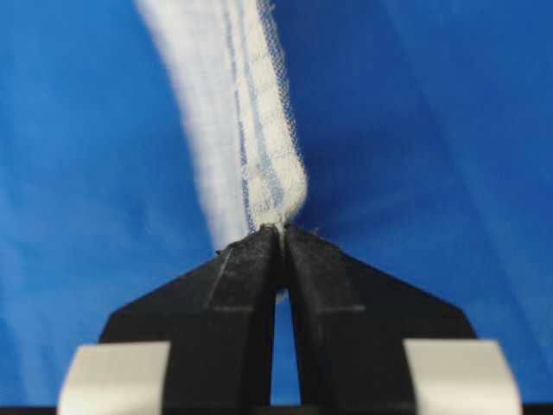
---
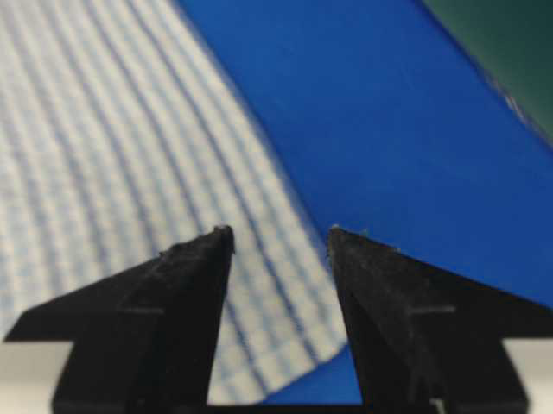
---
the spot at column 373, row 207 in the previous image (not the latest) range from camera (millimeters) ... 321
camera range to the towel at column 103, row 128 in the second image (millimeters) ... 354
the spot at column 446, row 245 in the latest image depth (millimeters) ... 304
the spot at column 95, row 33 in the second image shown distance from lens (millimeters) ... 398
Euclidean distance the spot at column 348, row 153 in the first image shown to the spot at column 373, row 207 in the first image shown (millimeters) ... 36
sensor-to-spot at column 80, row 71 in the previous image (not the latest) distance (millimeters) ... 356
